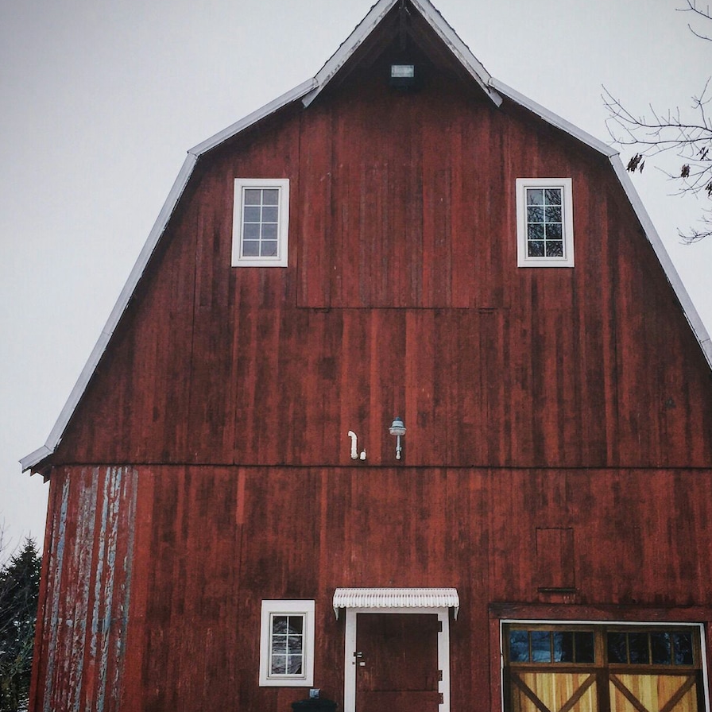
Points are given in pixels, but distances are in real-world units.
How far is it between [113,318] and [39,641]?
3853 mm

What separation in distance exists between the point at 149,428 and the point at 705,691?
7138mm

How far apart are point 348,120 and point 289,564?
5.60 metres

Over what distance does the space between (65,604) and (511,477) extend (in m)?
5.39

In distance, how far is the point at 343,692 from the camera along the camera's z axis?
10.0 m

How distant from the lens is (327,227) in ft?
37.3

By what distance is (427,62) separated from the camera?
11703 millimetres

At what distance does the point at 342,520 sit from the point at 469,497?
59.7 inches

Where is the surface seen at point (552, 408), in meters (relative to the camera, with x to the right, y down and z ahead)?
(2.35, 0.62, 10.69)

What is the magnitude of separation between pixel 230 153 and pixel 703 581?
774 centimetres

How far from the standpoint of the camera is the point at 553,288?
435 inches

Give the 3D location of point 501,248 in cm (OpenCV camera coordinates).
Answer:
(181, -133, 1120)

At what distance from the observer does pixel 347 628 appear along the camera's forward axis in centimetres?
1018

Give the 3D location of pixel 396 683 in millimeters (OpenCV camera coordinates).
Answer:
(452, 3706, 10035)

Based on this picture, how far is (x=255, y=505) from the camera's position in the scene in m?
10.6

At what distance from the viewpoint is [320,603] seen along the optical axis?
1028 cm

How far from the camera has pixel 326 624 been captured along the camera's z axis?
10.2 m

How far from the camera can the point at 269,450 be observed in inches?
424
